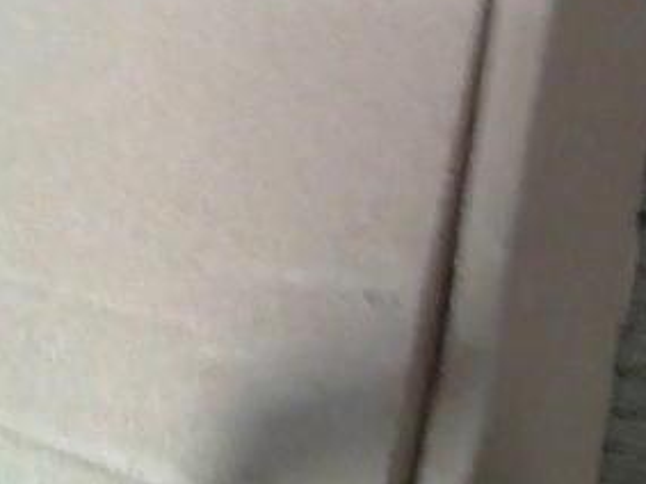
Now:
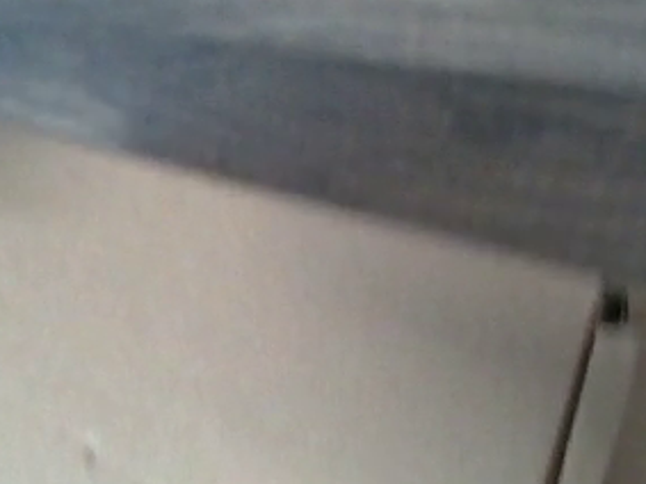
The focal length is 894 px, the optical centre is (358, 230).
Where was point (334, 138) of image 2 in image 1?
hidden
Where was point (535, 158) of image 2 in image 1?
hidden
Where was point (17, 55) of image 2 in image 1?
out of view
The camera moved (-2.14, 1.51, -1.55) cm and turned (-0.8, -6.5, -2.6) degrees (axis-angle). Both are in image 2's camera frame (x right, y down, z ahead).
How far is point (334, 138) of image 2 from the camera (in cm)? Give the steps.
Match in image 1: hidden, so can't triangulate
Depth ≈ 21.2 cm
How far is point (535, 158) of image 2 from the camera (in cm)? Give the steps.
Match in image 1: hidden, so can't triangulate
Depth ≈ 17.8 cm
